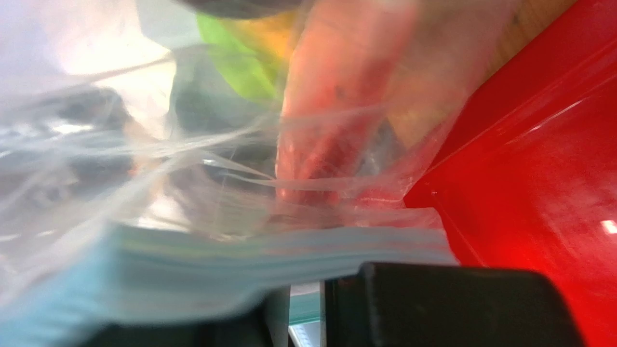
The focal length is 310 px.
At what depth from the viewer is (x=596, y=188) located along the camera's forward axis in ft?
0.48

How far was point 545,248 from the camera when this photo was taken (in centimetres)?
17.7

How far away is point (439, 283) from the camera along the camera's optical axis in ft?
0.11

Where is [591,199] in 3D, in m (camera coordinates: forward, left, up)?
(0.151, -0.141, -0.013)

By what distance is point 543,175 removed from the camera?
165 mm

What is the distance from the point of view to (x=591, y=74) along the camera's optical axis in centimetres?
13.5

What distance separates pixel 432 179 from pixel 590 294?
0.11 meters

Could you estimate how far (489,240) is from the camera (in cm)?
20.6

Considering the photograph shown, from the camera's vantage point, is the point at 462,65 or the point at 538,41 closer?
the point at 538,41

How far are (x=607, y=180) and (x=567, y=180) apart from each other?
15 millimetres

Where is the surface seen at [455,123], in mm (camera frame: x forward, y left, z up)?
(200, -97, 32)

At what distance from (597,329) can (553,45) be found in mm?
155

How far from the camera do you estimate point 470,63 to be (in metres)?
0.18

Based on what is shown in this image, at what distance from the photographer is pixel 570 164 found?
0.502ft

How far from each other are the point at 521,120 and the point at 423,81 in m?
0.06

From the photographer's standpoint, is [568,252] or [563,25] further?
[568,252]

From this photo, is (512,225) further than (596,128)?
Yes
